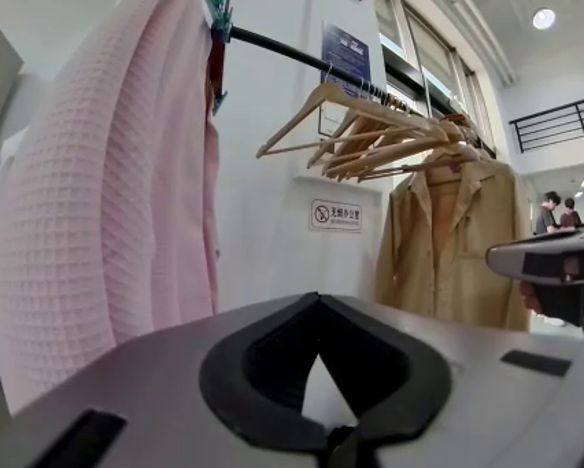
<question>does point [450, 176] sit further than 0.4 m away from the lens</question>
<answer>yep</answer>
<question>What's the z-distance of point [302, 81] from the camera? Answer in a sentence.</question>
<answer>The depth of point [302, 81] is 0.70 m.</answer>
<question>Give me the range from the camera to point [483, 98]. Answer in a sentence.</question>
<answer>Seen from the camera, point [483, 98] lies at a depth of 2.50 m.</answer>
<question>Compute the depth of point [485, 80] in camera coordinates. Answer in a sentence.</question>
<answer>In camera coordinates, point [485, 80] has a depth of 2.33 m.</answer>
<question>How far does the camera sit from point [209, 174]? Answer in a sentence.</question>
<answer>The range from the camera to point [209, 174] is 0.38 m.</answer>
<question>Check whether point [198, 77] lies at a greater depth than point [461, 265].</question>
<answer>nope</answer>
<question>Distance of point [485, 80] relative to point [483, 98]? Answer in a sentence.</question>
<answer>Point [483, 98] and point [485, 80] are 0.42 m apart.</answer>
<question>Please estimate how far point [450, 176] lies from point [198, 77]. Answer in a sentence.</question>
<answer>The distance from point [450, 176] to point [198, 77] is 0.75 m.</answer>
